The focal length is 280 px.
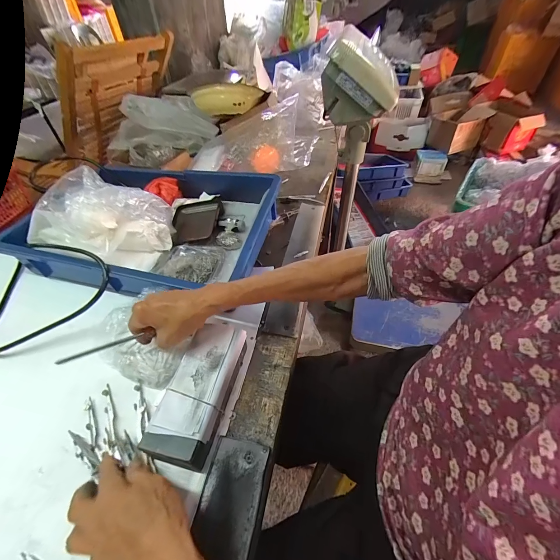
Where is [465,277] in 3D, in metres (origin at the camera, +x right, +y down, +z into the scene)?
(0.165, -0.002, 0.252)

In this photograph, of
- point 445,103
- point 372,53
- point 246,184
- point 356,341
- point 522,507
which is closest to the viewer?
point 522,507

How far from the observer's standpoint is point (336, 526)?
40.2cm

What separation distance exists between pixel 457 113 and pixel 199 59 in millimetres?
1698

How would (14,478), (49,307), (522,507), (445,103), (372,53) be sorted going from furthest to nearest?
(445,103)
(372,53)
(49,307)
(14,478)
(522,507)

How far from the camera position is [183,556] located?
19.4cm

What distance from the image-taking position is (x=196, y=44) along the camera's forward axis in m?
1.540

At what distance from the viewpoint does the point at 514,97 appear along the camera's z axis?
6.731 feet

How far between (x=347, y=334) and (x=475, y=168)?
0.992 metres

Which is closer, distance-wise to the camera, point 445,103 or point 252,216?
point 252,216

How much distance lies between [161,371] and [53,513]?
0.511 feet

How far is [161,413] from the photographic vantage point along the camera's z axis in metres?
0.294

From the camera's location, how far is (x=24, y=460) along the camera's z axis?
312mm

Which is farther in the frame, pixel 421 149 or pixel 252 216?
pixel 421 149

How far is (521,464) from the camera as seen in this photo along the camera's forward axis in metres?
0.169

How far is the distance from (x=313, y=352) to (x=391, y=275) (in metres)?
0.848

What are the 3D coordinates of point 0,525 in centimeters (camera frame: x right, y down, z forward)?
(-27.1, 23.9, 27.4)

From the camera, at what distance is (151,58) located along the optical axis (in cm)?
133.4

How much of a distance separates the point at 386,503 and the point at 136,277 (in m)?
0.411

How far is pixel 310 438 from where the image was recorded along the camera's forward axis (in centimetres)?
53.1

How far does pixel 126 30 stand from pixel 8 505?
216.1 cm

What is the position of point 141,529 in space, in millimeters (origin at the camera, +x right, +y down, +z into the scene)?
(-101, 183, 206)

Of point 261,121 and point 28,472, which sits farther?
point 261,121
